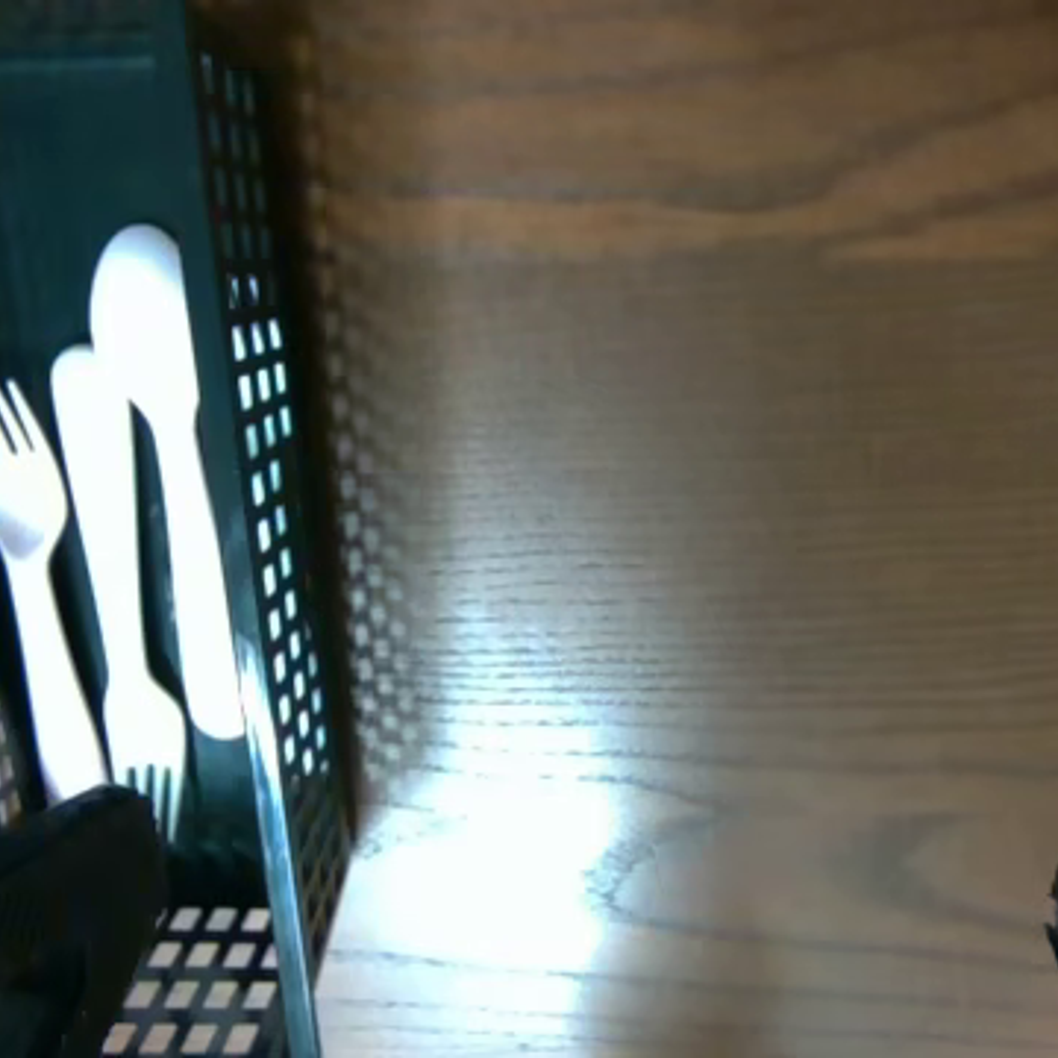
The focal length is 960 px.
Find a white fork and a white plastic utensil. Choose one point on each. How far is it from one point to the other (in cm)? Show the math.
White fork: at (16, 471), depth ≈ 28.6 cm
White plastic utensil: at (142, 312), depth ≈ 27.3 cm
Gap across the image ≈ 6.4 cm
Depth gap = 28.6 - 27.3 = 1.3 cm
Total distance = √(gap across the image² + depth gap²) = √(6.4² + 1.3²) = 6.5 cm
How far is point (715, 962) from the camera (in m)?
0.34
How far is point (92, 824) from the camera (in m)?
0.09
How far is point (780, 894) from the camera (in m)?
0.33
